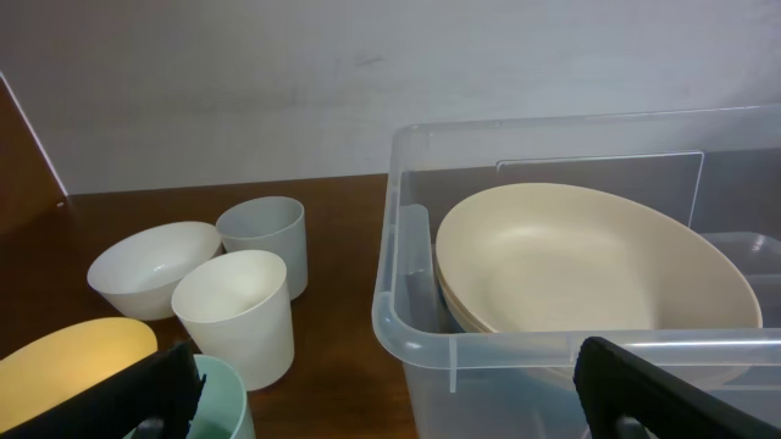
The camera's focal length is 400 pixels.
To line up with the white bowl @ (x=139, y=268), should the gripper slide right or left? left
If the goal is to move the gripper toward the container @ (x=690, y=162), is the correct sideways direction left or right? right
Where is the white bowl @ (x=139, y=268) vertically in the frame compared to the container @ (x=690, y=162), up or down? down
